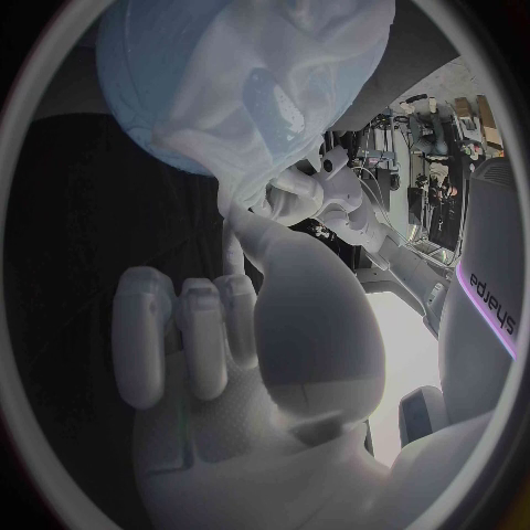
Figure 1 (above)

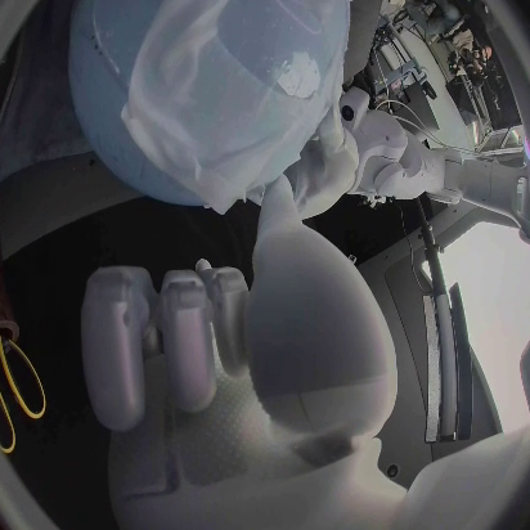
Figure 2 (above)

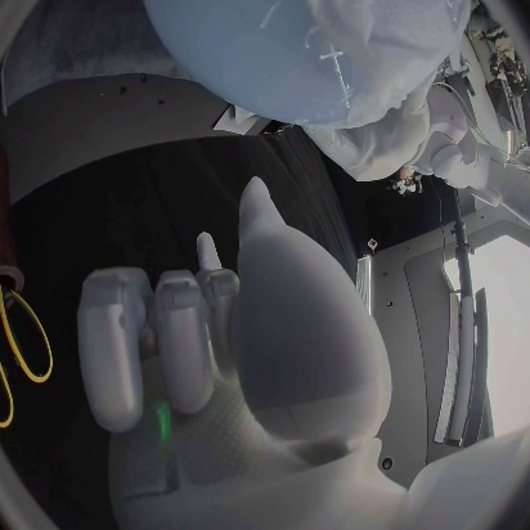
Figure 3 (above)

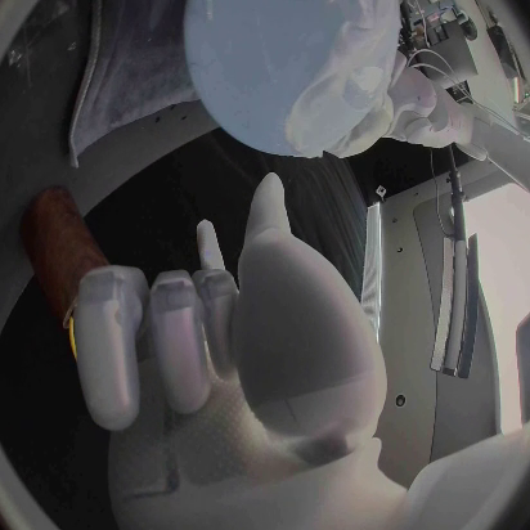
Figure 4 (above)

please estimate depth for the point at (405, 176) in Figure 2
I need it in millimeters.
198 millimeters
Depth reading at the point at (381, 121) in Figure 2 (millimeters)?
179 millimeters
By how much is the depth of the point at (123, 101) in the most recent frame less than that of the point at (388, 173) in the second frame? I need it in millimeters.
92 millimeters
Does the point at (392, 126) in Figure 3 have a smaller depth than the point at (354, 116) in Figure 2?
Yes
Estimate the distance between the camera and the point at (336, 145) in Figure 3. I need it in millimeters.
149 millimeters
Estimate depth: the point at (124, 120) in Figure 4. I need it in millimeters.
132 millimeters
